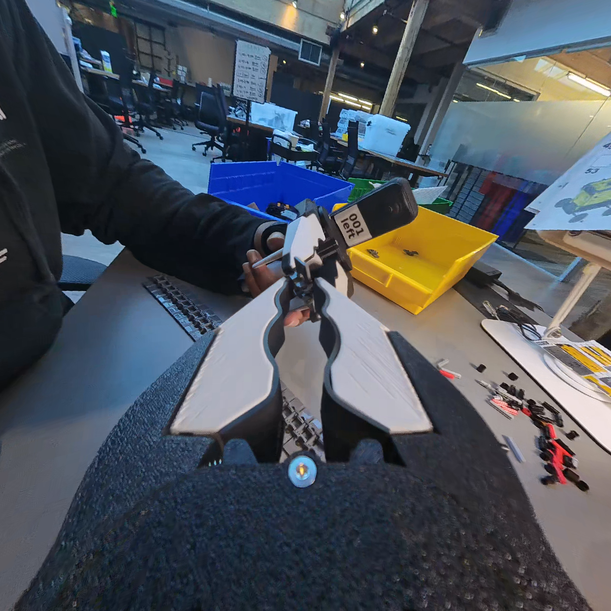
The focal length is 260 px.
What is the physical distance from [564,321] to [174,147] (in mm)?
5477

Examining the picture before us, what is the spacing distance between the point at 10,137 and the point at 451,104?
670.7 cm

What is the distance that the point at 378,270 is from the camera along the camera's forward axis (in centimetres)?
39.4

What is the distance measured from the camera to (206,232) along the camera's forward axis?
324 mm

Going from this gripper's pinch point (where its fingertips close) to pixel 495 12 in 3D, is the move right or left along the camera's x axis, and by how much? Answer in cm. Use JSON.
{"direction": "right", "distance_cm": 288.7}

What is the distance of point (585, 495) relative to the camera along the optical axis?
0.714ft

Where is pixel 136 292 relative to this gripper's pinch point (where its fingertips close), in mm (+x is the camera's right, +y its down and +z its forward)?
(-197, 0, 145)

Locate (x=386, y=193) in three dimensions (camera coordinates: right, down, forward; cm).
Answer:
(7.8, -10.7, 24.7)

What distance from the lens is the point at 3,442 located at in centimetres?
16.0

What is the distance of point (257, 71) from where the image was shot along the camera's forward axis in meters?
1.843

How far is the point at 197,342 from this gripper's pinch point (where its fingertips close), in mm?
78

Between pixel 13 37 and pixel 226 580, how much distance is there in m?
0.382

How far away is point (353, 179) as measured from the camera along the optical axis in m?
0.733

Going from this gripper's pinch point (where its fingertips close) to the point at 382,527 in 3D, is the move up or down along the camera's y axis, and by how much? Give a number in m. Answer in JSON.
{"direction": "down", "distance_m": 0.053}

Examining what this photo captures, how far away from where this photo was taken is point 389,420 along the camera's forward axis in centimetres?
6.5

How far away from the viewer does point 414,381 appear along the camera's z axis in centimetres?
7.6

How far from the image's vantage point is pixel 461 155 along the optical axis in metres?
4.745

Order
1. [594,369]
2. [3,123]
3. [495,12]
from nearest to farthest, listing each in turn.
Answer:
[3,123]
[594,369]
[495,12]

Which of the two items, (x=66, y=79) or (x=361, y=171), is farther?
(x=361, y=171)

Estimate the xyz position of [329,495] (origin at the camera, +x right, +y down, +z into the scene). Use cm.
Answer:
(0.5, 3.6, 4.8)

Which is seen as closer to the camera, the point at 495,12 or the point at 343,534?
the point at 343,534

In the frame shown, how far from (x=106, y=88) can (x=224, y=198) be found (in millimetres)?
4324

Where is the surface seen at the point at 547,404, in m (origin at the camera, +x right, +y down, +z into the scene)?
(0.275, 0.112, 0.291)

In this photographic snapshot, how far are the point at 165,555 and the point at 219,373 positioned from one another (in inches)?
1.65

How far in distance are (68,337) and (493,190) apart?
5.770 m

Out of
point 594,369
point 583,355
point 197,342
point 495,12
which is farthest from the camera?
point 495,12

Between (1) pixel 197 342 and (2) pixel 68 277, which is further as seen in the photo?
(2) pixel 68 277
